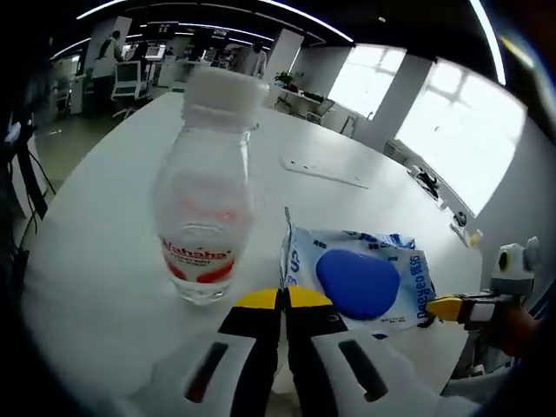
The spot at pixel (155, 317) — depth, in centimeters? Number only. 11.3
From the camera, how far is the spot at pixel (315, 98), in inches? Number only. 120.7
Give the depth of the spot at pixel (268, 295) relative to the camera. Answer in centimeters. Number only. 9.7
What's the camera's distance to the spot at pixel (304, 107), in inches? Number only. 125.0
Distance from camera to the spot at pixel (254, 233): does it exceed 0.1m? Yes
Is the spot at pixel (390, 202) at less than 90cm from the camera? Yes
